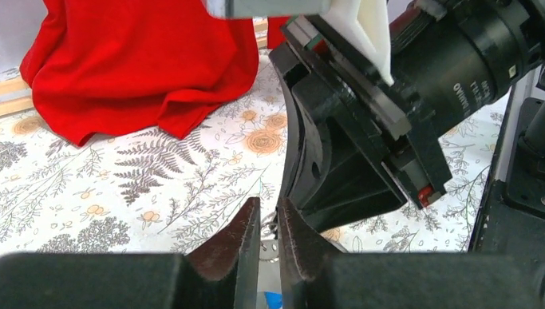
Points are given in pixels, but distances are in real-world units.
distance from the spot at pixel [317, 96] to the spot at pixel [46, 82] - 42.3 centimetres
the spot at pixel [223, 111] camera range - 46.0 centimetres
sensor-to-spot at pixel [89, 240] distance - 31.9 centimetres
the spot at pixel [317, 96] z distance from camera - 12.4 centimetres
depth to the spot at pixel [330, 45] - 13.8 centimetres
